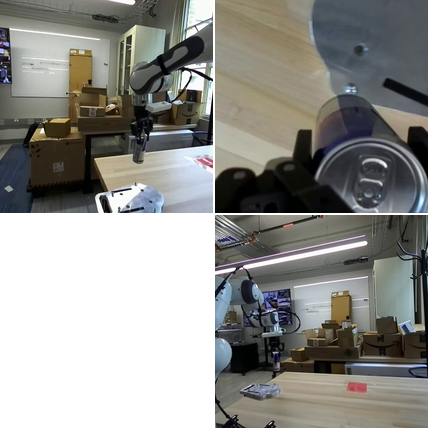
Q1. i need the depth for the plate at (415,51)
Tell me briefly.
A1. Seen from the camera, the plate at (415,51) lies at a depth of 14.2 in.

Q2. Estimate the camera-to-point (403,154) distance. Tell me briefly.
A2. In this image, the depth of point (403,154) is roughly 5.4 in.

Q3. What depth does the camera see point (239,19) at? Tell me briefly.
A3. Point (239,19) lies at roughly 14.5 in from the camera.

